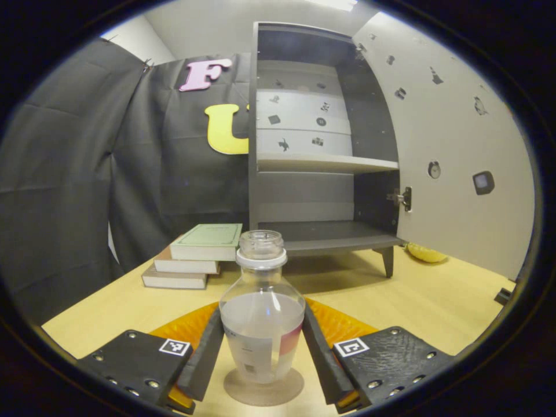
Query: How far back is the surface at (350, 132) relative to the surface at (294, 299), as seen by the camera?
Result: The surface at (350, 132) is more remote from the camera than the surface at (294, 299) by 548 millimeters.
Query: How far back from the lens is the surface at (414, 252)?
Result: The picture puts the surface at (414, 252) at a depth of 553 millimeters.
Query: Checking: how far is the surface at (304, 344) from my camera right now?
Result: The distance between the lens and the surface at (304, 344) is 207 millimeters.
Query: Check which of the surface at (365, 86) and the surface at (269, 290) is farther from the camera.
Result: Of the surface at (365, 86) and the surface at (269, 290), the one farther from the camera is the surface at (365, 86).
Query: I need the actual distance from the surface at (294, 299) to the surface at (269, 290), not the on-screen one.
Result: Taking depth into account, the surface at (294, 299) and the surface at (269, 290) are 19 millimeters apart.
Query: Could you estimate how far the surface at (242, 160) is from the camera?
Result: Measured from the camera, the surface at (242, 160) is 775 millimeters away.
